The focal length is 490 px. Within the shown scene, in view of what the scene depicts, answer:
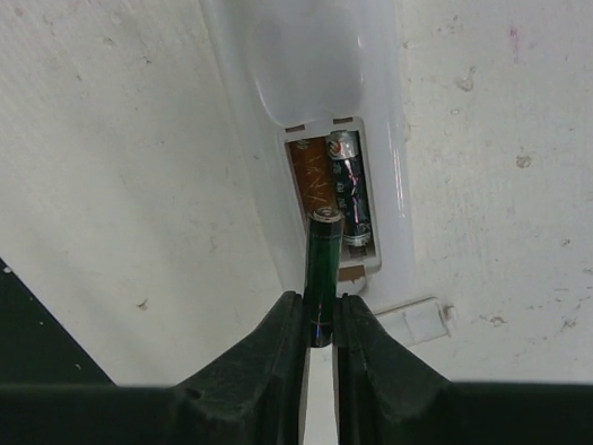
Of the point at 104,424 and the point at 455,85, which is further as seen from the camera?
the point at 455,85

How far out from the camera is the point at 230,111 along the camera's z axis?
157 mm

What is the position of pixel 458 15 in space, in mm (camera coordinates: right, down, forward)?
(47, -60, 140)

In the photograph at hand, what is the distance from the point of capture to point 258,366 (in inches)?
3.42

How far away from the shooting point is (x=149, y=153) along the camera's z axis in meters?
0.17

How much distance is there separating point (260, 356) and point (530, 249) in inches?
5.38

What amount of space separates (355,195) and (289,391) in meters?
0.07

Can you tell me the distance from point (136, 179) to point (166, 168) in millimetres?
12

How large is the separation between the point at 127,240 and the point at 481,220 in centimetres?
13.2

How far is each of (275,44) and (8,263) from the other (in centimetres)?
13.8

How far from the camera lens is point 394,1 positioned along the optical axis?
138 millimetres

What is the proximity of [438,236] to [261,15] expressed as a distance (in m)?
0.10

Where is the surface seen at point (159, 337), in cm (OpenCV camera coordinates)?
(-5.9, 5.0, 21.4)

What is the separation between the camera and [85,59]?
149mm

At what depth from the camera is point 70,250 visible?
7.41 inches

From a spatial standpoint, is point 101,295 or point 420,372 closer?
point 420,372

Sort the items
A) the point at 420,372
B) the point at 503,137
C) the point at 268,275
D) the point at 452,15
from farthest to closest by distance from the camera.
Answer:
the point at 268,275
the point at 503,137
the point at 452,15
the point at 420,372

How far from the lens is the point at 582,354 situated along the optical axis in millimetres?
220

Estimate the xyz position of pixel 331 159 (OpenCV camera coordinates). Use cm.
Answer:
(1.0, -1.8, 14.3)

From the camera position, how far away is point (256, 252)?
18.8cm

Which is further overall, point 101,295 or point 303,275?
point 101,295

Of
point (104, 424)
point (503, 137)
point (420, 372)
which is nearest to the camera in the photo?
point (104, 424)

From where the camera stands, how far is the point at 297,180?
0.15 m
